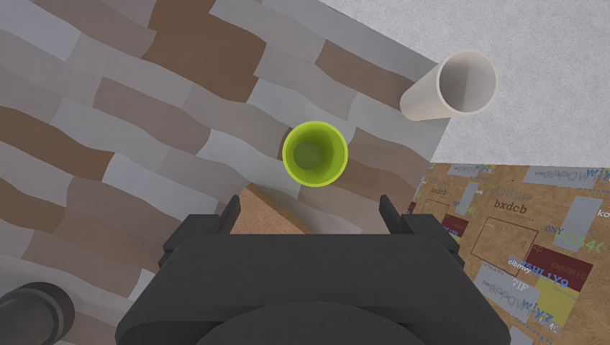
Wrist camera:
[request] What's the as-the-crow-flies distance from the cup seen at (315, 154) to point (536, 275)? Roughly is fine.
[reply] 51 centimeters
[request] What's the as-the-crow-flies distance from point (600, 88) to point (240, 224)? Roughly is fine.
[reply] 174 centimeters
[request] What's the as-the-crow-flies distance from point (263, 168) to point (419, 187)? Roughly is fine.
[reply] 84 centimeters
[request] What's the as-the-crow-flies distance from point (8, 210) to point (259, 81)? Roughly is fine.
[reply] 38 centimeters
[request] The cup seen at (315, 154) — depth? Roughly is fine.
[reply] 34 centimeters
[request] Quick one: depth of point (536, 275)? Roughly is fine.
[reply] 47 centimeters
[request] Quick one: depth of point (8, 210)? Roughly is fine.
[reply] 33 centimeters
